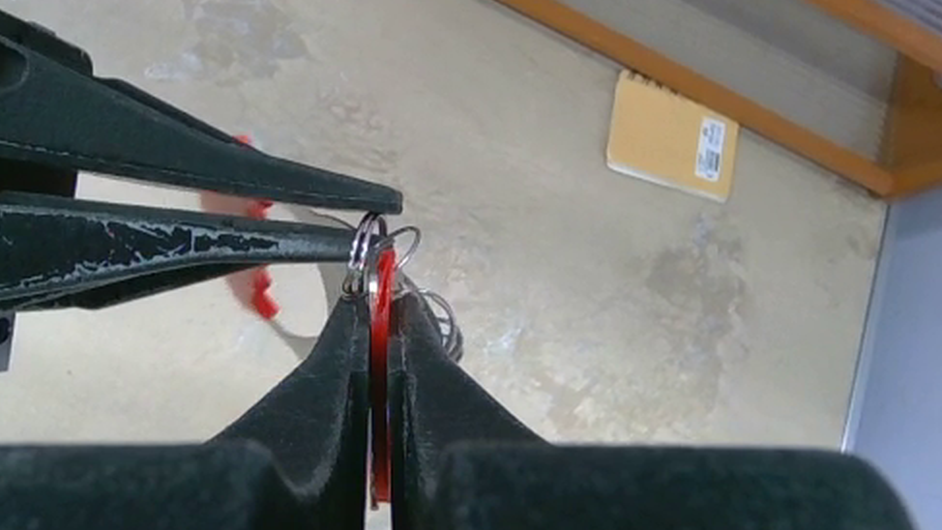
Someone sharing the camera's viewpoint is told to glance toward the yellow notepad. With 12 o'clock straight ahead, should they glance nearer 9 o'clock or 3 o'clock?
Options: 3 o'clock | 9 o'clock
3 o'clock

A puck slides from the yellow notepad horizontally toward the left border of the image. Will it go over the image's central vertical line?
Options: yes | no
yes

